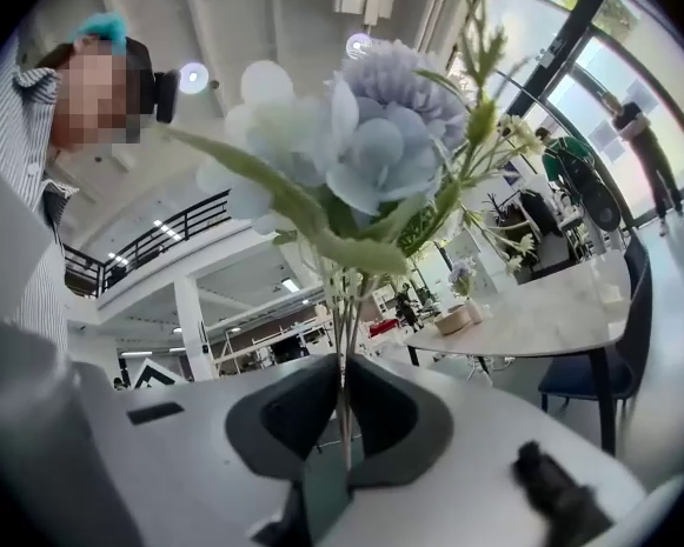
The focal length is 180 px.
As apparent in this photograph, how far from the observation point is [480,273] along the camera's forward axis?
318.9cm

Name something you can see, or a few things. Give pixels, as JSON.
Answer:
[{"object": "table", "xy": [539, 314]}]

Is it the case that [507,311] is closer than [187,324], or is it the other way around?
[507,311]

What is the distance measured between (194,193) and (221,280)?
1.82 meters

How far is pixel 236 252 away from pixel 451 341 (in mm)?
2541

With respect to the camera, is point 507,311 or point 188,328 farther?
point 188,328

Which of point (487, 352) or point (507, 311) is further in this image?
point (507, 311)

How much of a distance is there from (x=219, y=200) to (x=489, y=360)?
4348mm

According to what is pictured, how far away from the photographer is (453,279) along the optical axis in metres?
0.80

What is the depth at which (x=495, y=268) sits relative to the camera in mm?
2786

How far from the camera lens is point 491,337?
533mm

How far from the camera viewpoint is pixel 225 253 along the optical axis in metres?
2.21

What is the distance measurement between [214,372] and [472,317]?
2.79m

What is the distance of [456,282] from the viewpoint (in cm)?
80.3

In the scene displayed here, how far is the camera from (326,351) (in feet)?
6.70

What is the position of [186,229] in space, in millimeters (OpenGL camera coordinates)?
(-2692, 737, -2474)

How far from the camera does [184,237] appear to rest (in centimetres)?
244.5

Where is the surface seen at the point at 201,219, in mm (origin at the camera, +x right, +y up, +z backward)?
(-2436, 926, -2565)
